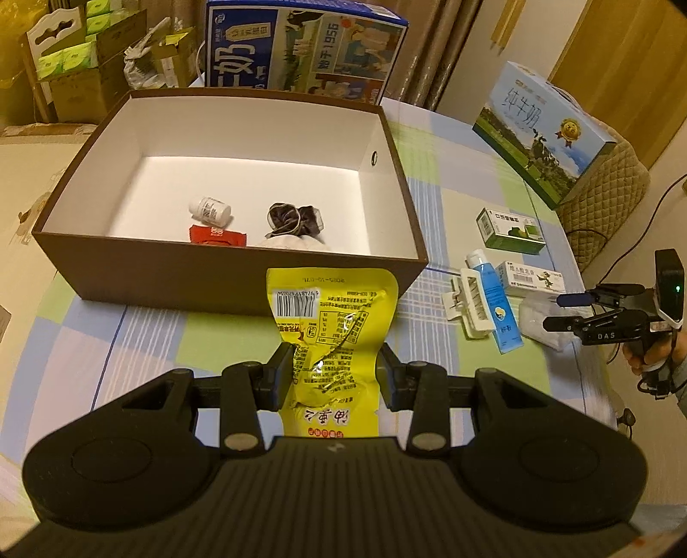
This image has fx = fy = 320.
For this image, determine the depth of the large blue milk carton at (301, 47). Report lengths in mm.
364 millimeters
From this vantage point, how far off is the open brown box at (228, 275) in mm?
245 millimeters
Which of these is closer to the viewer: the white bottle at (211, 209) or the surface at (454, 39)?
the white bottle at (211, 209)
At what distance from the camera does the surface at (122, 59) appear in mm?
791 millimeters
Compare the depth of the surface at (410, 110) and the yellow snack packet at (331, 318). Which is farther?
the surface at (410, 110)
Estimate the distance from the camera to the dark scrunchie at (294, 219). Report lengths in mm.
333 millimeters
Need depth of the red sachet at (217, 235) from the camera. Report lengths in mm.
331 millimeters
